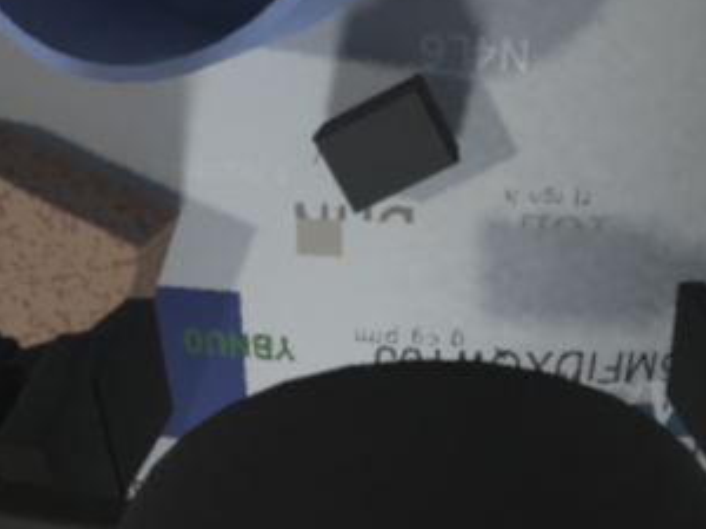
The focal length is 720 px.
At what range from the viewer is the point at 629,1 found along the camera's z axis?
0.176m

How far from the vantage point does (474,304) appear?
0.214 m

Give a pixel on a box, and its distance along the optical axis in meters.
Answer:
(10, 264), 0.192 meters

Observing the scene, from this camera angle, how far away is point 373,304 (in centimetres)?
21.8

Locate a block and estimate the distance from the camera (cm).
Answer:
[387,144], 17.5 cm

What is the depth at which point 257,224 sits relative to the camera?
0.212 meters
